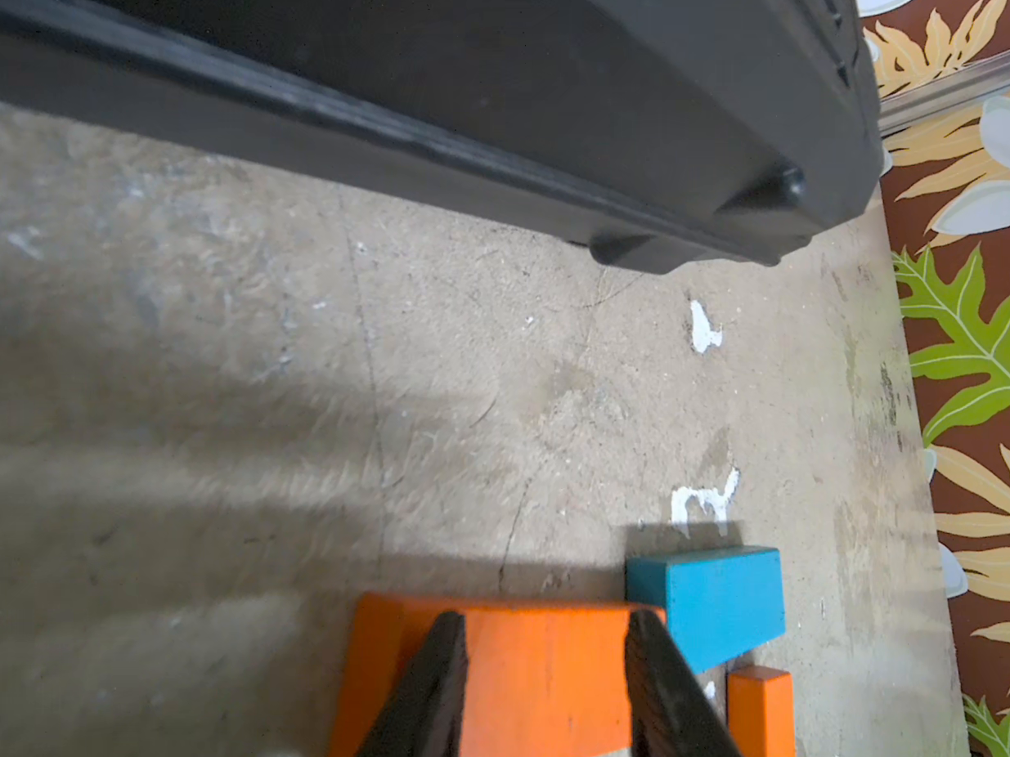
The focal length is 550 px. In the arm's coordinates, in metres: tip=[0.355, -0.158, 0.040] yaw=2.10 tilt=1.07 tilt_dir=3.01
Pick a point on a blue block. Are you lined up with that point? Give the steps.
Blue block: pixel (718, 591)
Going straight down, the gripper lands at: (488, 631)
Gap right in the picture ≈ 0.100 m
Gap up in the picture ≈ -0.003 m
Picture right, in the arm's axes = (cos(yaw), sin(yaw)) = (cos(2.10), sin(2.10)) = (-0.505, 0.863)
Picture up, in the arm's axes = (-sin(yaw), cos(yaw)) = (-0.863, -0.505)
Move = gap right * picture right + gap up * picture up = 0.100 * (-0.505, 0.863) + (-0.003) * (-0.863, -0.505) = (-0.048, 0.088) m
New position = tip + move = (0.355, -0.158) + (-0.048, 0.088) = (0.307, -0.070) m
Length of the move = sqrt((-0.048)^2 + 0.088^2) = 0.100 m
Lined up (within 0.02 m)? 0.100 >= 0.02, so no
